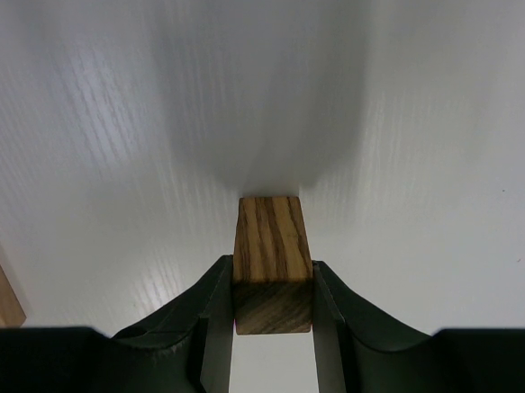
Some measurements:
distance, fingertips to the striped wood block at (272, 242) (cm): 1.2
